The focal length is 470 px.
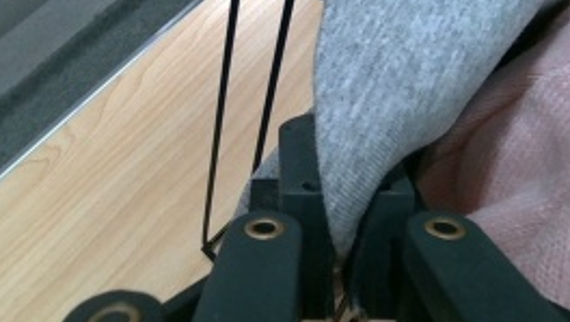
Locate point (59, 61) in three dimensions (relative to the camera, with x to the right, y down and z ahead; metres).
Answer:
(-0.609, -0.268, 1.235)

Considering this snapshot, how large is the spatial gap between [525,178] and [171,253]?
0.23m

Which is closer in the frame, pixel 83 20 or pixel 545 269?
pixel 545 269

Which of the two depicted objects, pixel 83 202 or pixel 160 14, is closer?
pixel 83 202

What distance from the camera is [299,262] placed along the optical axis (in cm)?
6.6

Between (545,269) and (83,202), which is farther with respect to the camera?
(83,202)

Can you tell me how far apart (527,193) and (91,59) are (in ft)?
4.20

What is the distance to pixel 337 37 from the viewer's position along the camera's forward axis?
0.08 meters

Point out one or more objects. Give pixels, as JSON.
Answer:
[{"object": "wire stand", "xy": [225, 65]}]

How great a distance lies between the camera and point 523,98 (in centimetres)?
11.0

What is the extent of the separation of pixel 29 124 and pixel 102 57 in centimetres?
24.8

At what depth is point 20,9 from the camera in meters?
1.36

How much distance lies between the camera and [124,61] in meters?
1.18

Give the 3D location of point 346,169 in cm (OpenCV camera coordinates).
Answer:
(1.1, 0.1, 8.2)

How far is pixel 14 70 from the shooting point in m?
1.25

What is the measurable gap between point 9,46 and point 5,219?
1.19m

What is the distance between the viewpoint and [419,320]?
7.3cm

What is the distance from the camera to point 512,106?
0.371 feet
